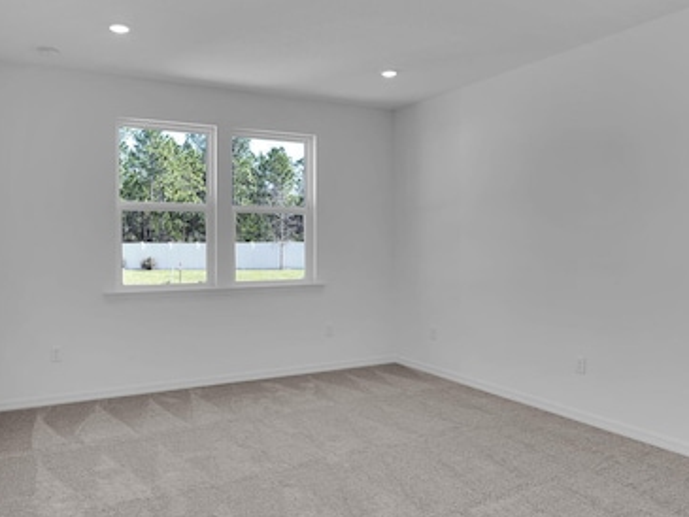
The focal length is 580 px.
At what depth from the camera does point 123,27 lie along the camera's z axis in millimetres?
3396

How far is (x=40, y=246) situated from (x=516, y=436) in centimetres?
355

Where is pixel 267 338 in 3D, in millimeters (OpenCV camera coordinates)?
(-703, 714, 5143)

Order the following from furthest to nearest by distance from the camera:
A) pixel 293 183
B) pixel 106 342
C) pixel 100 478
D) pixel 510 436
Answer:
pixel 293 183 → pixel 106 342 → pixel 510 436 → pixel 100 478

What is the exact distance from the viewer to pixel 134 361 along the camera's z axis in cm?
453

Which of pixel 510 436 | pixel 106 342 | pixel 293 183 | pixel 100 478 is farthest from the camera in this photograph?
pixel 293 183

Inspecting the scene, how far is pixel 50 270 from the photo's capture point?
13.7ft

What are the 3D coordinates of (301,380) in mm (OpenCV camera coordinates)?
(-393, 1064, 5072)

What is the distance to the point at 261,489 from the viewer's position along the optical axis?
2.86m

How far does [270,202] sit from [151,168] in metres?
1.11

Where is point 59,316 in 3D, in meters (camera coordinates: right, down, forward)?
(-2.16, 0.43, 4.23)

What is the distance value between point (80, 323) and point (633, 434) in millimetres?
3891

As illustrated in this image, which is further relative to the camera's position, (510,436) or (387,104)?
(387,104)

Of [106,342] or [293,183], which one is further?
[293,183]

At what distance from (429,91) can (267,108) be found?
4.70 feet

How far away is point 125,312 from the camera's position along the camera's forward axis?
177 inches

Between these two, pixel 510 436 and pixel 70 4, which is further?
pixel 510 436

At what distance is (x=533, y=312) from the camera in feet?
14.3

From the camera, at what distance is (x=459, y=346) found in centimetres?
504

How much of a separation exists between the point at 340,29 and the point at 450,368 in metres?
3.02

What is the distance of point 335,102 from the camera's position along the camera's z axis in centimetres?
541

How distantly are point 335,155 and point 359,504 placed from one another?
3476 mm

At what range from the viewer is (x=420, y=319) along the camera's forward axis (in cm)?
550
